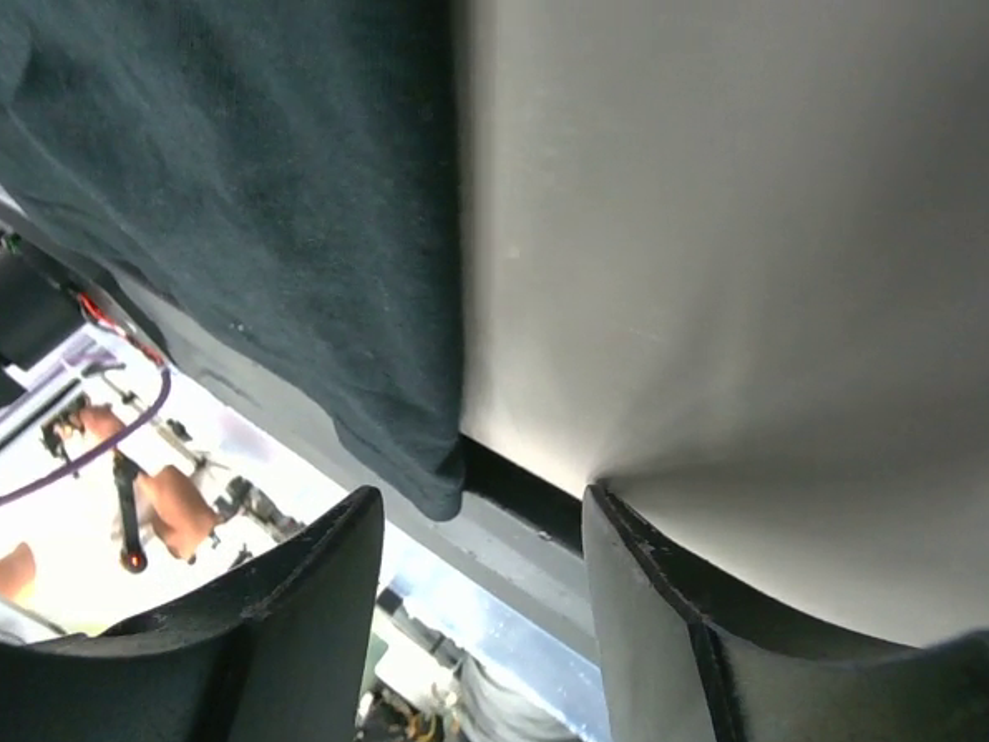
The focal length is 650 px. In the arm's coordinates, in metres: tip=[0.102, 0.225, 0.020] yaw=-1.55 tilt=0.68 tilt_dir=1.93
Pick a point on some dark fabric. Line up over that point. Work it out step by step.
Dark fabric: at (251, 153)
Where the gripper would land: (526, 439)
Offset right in the image ≈ -0.052 m
Offset up in the image ≈ 0.065 m
Image right, in the arm's axes = (cos(yaw), sin(yaw)) = (cos(-1.55), sin(-1.55)) = (0.021, -1.000)
Image up, in the arm's axes = (-sin(yaw), cos(yaw)) = (1.000, 0.021)
Move = offset right * image right + offset up * image up = -0.052 * (0.021, -1.000) + 0.065 * (1.000, 0.021) = (0.064, 0.053) m
Target = tip + move = (0.102, 0.225) + (0.064, 0.053) = (0.166, 0.278) m
Distance to move = sqrt(0.064^2 + 0.053^2) = 0.083 m
Lined up before moving (within 0.02 m)? 0.083 >= 0.02, so no
